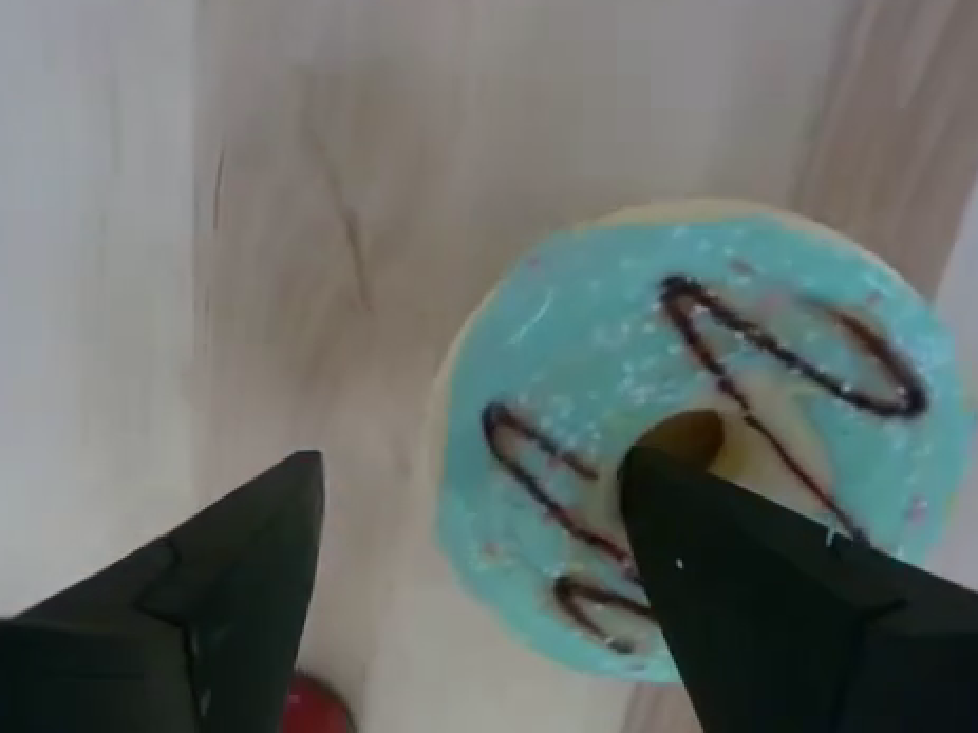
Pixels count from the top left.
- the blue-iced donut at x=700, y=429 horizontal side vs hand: right
